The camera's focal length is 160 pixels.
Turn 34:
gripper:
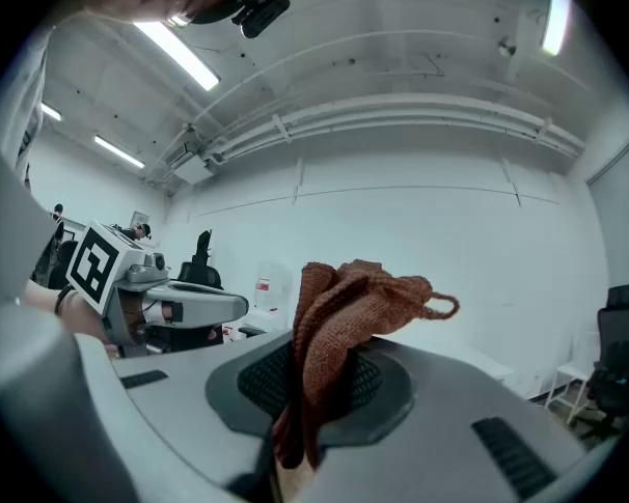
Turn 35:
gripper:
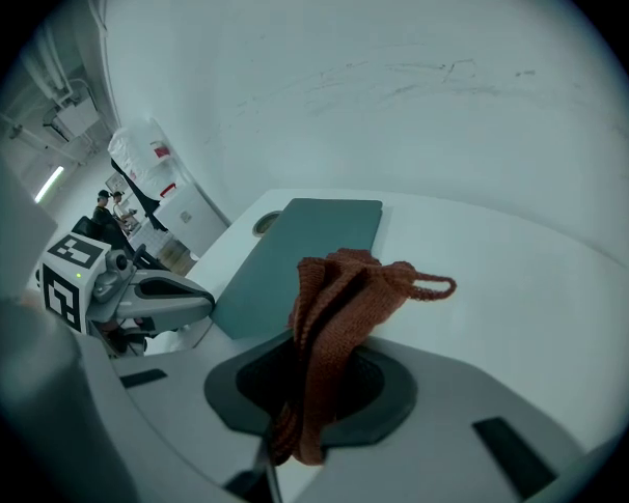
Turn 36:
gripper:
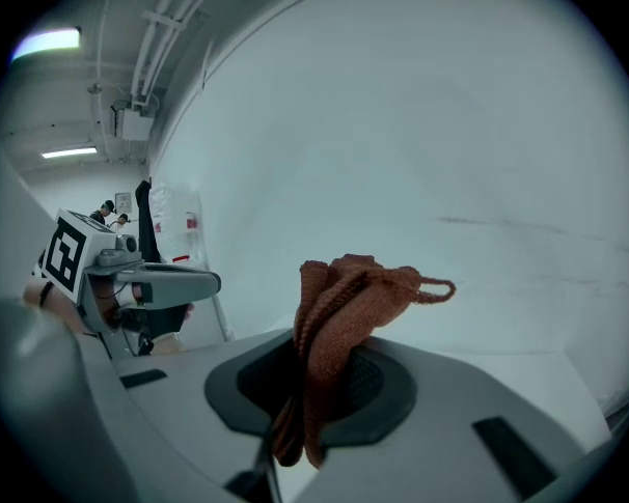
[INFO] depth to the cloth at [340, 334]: 0.2 ft
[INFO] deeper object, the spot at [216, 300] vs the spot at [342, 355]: The spot at [216, 300]
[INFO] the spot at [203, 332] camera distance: 2.8 ft
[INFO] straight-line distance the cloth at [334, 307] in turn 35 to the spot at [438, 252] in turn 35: 0.4 ft
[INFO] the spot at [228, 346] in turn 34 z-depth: 0.2 ft
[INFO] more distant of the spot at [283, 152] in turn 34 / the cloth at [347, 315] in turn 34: The spot at [283, 152] in turn 34
